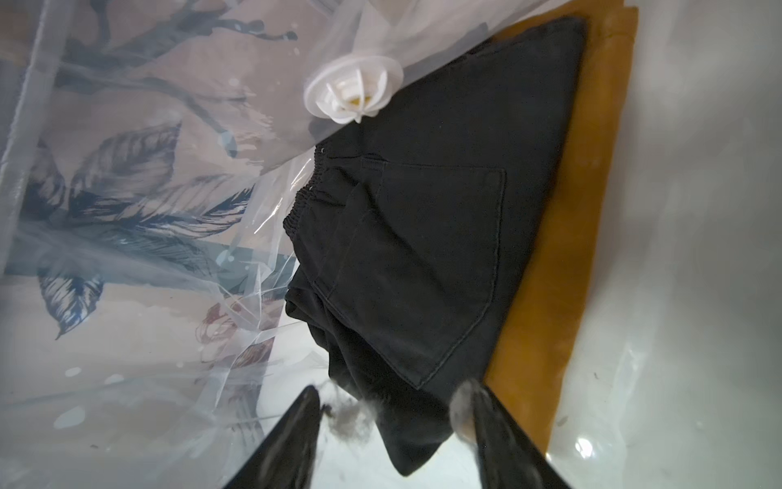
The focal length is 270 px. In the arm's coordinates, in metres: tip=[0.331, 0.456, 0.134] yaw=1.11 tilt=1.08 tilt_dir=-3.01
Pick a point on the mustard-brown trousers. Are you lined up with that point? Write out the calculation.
Mustard-brown trousers: at (571, 254)
Going straight down, the gripper lands at: (534, 378)
Error right in the image ≈ 0.039 m
Error up in the image ≈ 0.063 m
Image right, in the arm's axes = (cos(yaw), sin(yaw)) = (cos(1.11), sin(1.11)) = (0.445, 0.896)
Image up, in the arm's axes = (-sin(yaw), cos(yaw)) = (-0.896, 0.445)
Move = error right × image right + error up × image up = 0.039 × (0.445, 0.896) + 0.063 × (-0.896, 0.445) = (-0.039, 0.063) m
Target = tip + move = (0.331, 0.456) + (-0.039, 0.063) = (0.292, 0.519) m
Distance to move = √((-0.039)² + 0.063²) = 0.074 m
Lined up (within 0.02 m)? 0.074 ≥ 0.02, so no
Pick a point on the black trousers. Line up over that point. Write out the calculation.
Black trousers: at (422, 254)
Going straight down, the gripper lands at: (534, 378)
Error right in the image ≈ -0.049 m
Error up in the image ≈ 0.078 m
Image right, in the arm's axes = (cos(yaw), sin(yaw)) = (cos(1.11), sin(1.11)) = (0.445, 0.896)
Image up, in the arm's axes = (-sin(yaw), cos(yaw)) = (-0.896, 0.445)
Move = error right × image right + error up × image up = -0.049 × (0.445, 0.896) + 0.078 × (-0.896, 0.445) = (-0.092, -0.009) m
Target = tip + move = (0.331, 0.456) + (-0.092, -0.009) = (0.239, 0.447) m
Distance to move = √((-0.092)² + (-0.009)²) = 0.092 m
Lined up before moving (within 0.02 m)? 0.092 ≥ 0.02, so no
